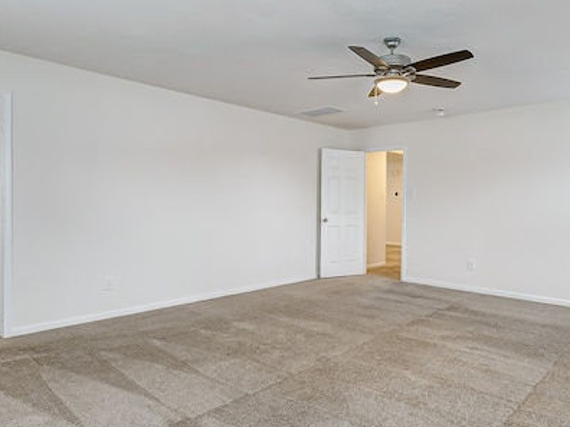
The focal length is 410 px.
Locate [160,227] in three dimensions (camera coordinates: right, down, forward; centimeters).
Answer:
(-138, 17, 497)

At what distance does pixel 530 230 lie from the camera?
15.6 ft

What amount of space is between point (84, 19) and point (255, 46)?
1.19 meters

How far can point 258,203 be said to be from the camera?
5868 millimetres

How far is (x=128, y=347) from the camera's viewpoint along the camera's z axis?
369 cm

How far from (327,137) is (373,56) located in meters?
3.98

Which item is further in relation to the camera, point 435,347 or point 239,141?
point 239,141

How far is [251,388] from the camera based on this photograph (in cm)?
277

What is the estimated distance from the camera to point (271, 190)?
602cm

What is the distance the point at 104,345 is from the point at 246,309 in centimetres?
148

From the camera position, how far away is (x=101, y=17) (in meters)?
3.10

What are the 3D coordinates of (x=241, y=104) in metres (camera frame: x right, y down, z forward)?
(-0.53, -1.43, 5.50)

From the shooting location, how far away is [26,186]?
13.7 feet

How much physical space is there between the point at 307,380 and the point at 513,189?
12.5 ft

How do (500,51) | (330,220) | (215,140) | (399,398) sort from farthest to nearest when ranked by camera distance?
(330,220) → (215,140) → (500,51) → (399,398)

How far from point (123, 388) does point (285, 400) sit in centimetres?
109

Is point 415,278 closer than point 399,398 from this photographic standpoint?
No

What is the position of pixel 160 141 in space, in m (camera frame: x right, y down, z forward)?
(-1.37, -0.82, 4.95)

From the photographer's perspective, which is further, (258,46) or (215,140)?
(215,140)

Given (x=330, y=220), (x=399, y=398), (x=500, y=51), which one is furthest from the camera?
(x=330, y=220)

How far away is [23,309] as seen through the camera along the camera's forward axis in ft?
13.7

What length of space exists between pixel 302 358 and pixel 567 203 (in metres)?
3.69

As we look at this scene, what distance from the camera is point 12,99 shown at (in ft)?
13.4
